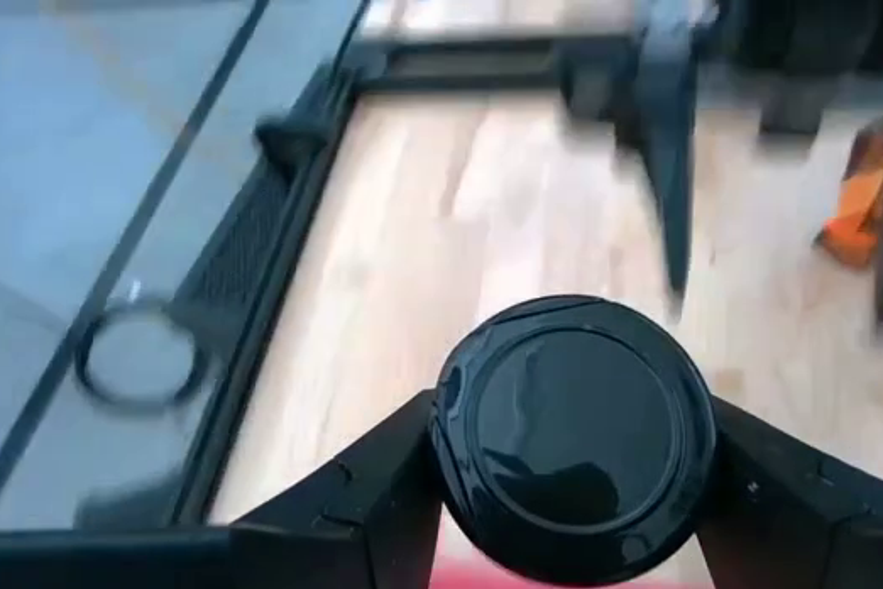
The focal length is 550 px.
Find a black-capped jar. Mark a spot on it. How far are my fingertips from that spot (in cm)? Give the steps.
Where the fingertips would meet: at (554, 406), depth ≈ 11.0 cm
Black-capped jar: at (570, 435), depth ≈ 7.7 cm
Forward = object depth − fingertip depth = 7.7 − 11.0 = -3.3 cm
Right of the fingertips ≈ -0.1 cm
Down from the fingertips ≈ -0.2 cm
Total distance = √(forward² + right² + down²) = √((-3.3)² + (-0.1)² + (-0.2)²) = 3.3 cm
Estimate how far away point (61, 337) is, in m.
1.525
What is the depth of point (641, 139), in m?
0.192
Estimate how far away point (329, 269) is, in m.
0.448
